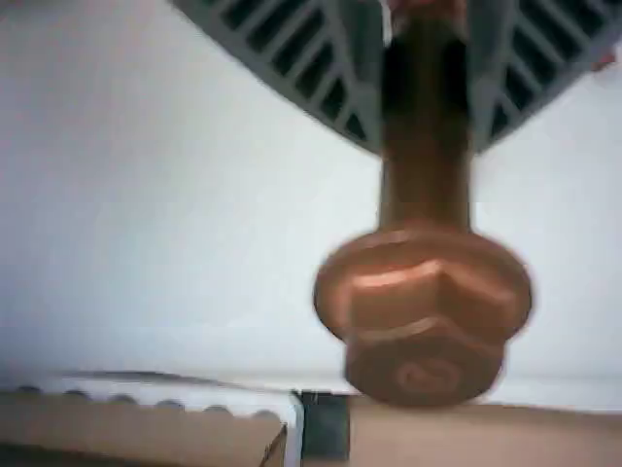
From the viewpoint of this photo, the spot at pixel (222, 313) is 28 cm away.
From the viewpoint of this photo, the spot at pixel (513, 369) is 29 cm away.
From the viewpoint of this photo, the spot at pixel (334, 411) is 28 cm away.
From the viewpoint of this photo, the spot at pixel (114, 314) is 28 cm away.
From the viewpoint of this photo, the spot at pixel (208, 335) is 28 cm away.
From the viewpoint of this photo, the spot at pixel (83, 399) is 28 cm away.
